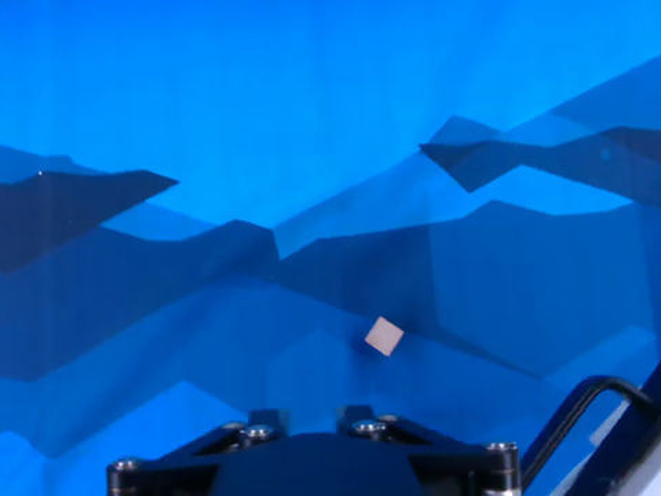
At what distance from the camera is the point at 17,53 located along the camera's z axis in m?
0.452

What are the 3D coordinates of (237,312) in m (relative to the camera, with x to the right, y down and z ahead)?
(-0.065, 0.045, 0.436)

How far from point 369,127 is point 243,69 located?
102 mm

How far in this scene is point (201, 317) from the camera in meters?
0.434

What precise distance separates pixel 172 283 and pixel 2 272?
0.390ft

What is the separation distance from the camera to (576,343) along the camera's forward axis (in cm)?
44.2

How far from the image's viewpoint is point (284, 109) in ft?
1.485

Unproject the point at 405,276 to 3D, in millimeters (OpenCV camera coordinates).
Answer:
(53, 20, 443)

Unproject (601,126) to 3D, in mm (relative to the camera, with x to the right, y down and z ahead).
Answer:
(196, -88, 458)

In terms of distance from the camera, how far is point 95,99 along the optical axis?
0.450 m

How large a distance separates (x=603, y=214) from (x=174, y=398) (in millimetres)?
331

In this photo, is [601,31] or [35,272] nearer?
[35,272]

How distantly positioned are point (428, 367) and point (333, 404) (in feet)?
0.235

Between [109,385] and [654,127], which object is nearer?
[109,385]

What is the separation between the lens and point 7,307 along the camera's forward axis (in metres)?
0.430

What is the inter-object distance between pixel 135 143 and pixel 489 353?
293mm

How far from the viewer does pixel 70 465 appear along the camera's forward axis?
420mm

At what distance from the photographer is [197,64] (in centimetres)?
45.5

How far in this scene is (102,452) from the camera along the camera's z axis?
42.2 cm

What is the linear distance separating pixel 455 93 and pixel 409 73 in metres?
0.036
